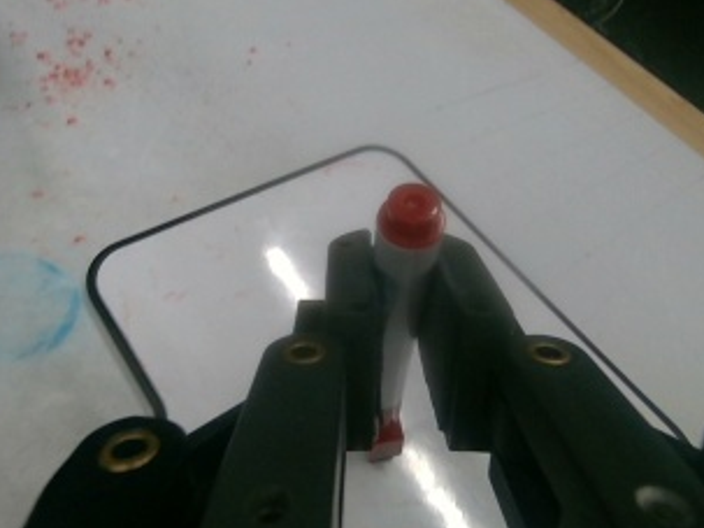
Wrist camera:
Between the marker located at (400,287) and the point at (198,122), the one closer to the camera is the marker located at (400,287).
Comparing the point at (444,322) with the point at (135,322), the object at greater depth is the point at (135,322).
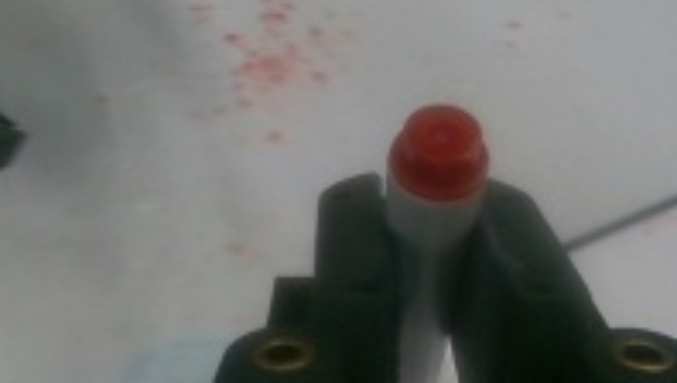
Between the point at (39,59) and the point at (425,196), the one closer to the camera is the point at (425,196).
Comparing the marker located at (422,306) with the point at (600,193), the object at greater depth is the point at (600,193).
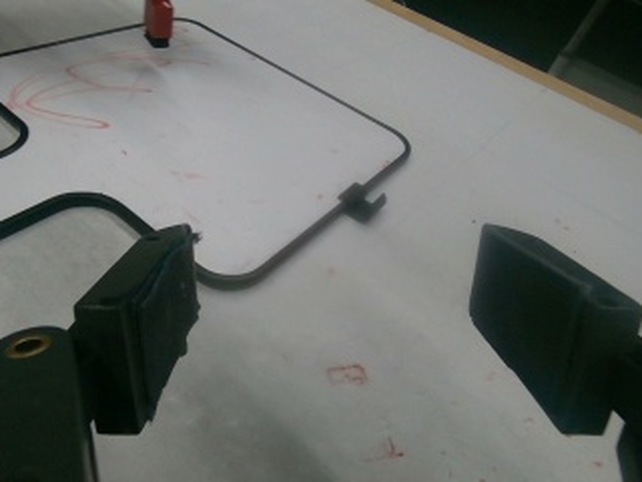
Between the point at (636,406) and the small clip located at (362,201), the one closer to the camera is the point at (636,406).
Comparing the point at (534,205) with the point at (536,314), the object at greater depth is the point at (534,205).
